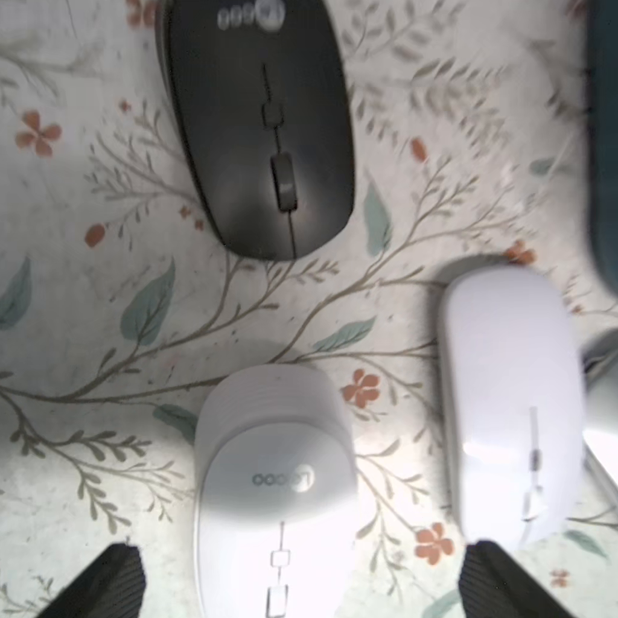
<question>What's the camera's distance to the ribbed mouse at (277, 504)? (in centimeters)</question>
<answer>13.0</answer>
